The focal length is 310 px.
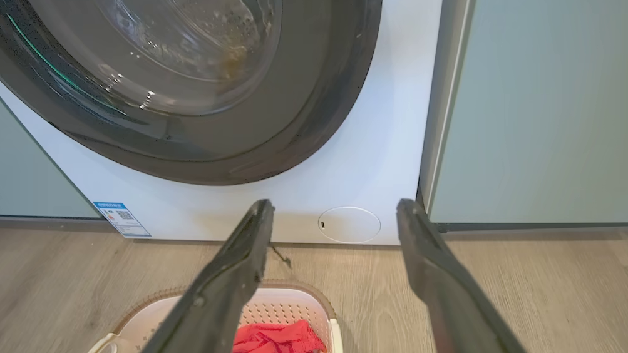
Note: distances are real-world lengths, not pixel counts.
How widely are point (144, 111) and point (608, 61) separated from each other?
1.924 feet

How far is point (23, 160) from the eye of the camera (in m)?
0.550

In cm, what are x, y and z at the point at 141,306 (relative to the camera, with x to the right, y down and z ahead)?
(-23.0, 17.4, 43.1)

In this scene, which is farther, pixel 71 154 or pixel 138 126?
pixel 71 154

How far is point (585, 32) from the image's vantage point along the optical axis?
1.002ft

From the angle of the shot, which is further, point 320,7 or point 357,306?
point 357,306

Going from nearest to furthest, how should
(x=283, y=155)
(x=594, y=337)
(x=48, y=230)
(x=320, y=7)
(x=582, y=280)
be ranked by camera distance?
(x=320, y=7)
(x=283, y=155)
(x=594, y=337)
(x=582, y=280)
(x=48, y=230)

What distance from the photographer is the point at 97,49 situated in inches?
15.28

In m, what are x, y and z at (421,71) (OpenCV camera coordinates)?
(0.123, -0.122, 0.343)

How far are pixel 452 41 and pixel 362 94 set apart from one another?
0.388 feet

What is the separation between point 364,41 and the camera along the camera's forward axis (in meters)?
0.283

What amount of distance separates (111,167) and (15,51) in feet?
0.673

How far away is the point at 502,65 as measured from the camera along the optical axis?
0.341m

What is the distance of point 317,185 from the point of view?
48.9cm

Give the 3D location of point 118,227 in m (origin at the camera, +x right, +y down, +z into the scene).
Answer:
(-0.400, 0.104, 0.654)

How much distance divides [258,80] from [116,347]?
1.242 feet

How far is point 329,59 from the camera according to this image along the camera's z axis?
30.5 cm

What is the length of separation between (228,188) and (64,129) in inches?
9.25

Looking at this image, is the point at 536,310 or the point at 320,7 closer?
the point at 320,7

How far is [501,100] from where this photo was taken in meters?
0.371

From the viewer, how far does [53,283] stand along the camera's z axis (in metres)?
0.667

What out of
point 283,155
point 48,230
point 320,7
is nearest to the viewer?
point 320,7

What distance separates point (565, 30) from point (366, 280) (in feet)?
1.565
